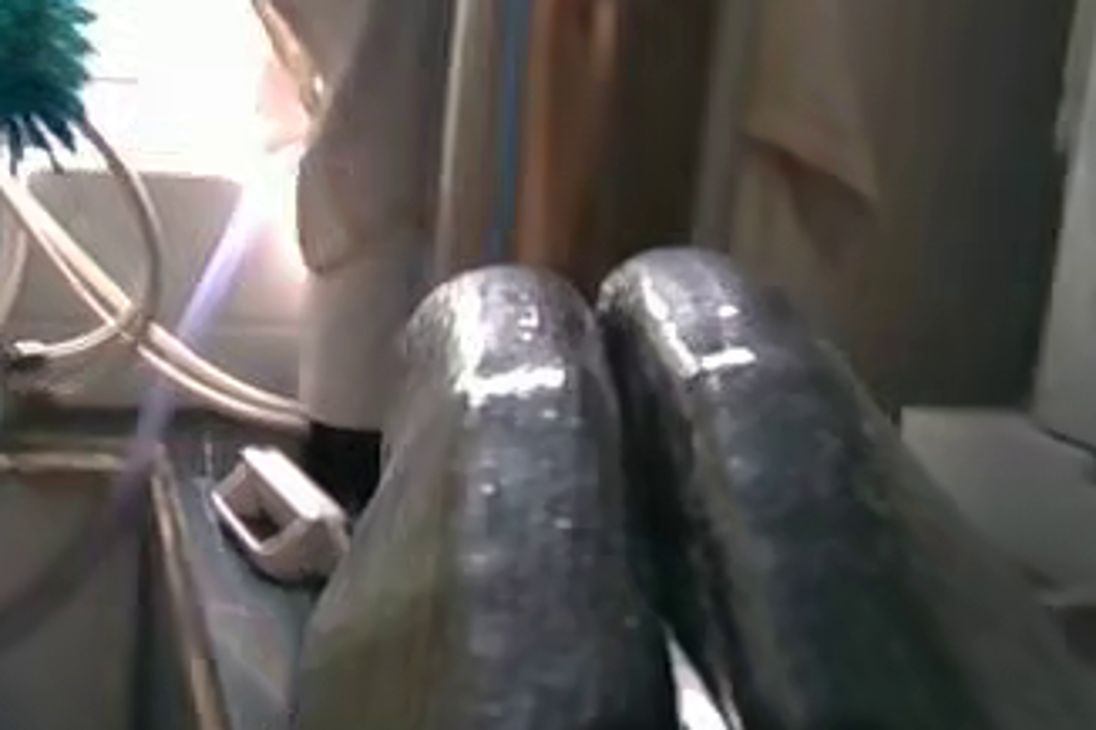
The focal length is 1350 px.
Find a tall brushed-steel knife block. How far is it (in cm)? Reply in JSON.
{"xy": [596, 52], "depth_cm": 46.2}
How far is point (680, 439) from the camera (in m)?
0.071
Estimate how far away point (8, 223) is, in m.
0.651
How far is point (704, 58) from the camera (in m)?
0.466
